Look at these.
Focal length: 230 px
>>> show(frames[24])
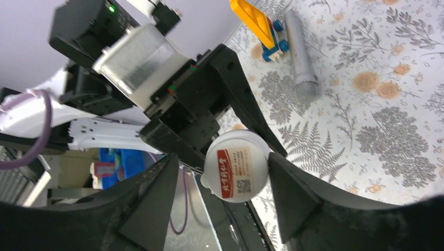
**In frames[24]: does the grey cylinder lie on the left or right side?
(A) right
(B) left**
A

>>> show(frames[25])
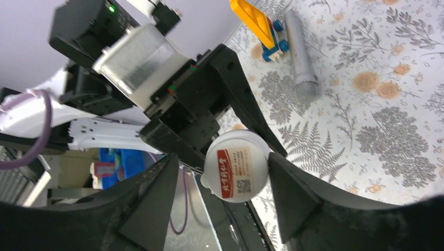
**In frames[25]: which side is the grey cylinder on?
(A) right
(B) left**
A

